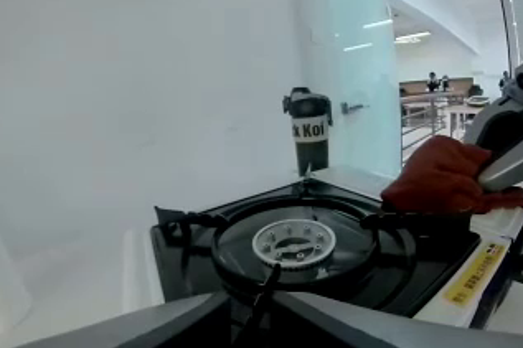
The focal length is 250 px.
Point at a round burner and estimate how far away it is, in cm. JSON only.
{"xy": [289, 244], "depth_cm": 20.3}
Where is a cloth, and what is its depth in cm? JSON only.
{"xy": [436, 182], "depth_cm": 19.4}
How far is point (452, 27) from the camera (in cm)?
256.5
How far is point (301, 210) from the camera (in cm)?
24.8
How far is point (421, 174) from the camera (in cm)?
20.7
